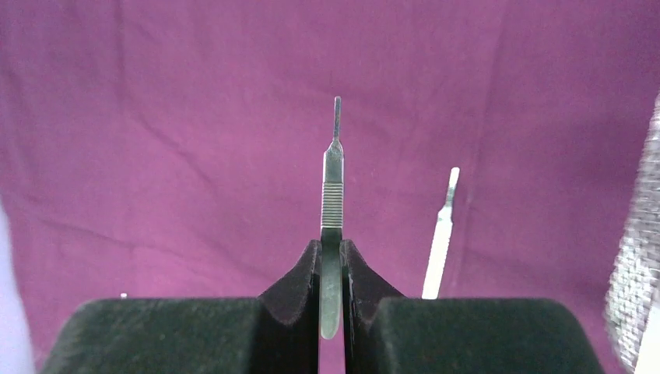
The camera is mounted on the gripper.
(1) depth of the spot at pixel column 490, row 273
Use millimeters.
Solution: That's 210 mm.
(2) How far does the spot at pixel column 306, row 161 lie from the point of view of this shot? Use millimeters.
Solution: That's 247 mm.
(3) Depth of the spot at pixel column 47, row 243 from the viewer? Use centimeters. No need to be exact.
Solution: I'd estimate 41 cm.
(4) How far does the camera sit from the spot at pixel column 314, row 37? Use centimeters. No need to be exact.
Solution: Around 23 cm.
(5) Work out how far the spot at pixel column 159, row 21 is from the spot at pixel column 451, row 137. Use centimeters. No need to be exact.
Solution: Just about 25 cm.
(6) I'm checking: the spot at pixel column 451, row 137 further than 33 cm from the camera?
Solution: no
